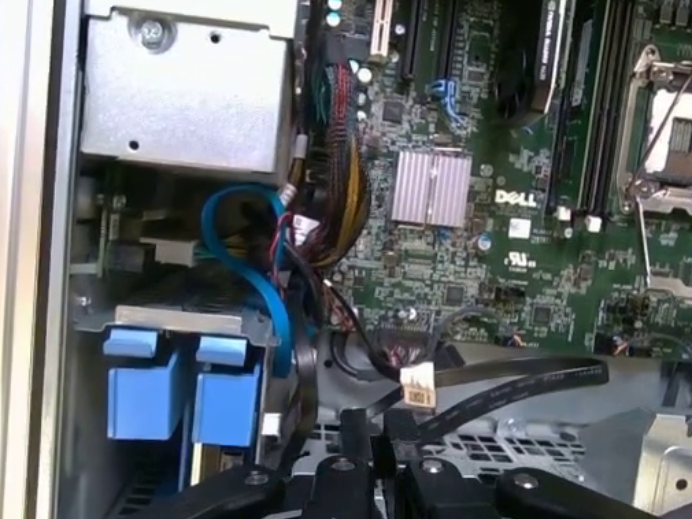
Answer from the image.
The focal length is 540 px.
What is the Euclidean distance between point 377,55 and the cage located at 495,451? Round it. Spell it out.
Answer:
Ten inches.
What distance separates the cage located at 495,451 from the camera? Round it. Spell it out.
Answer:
Thirteen inches.
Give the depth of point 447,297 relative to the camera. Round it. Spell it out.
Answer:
Thirteen inches.
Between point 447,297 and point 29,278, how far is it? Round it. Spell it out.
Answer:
Ten inches.
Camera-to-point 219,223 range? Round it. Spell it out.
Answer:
Ten inches.
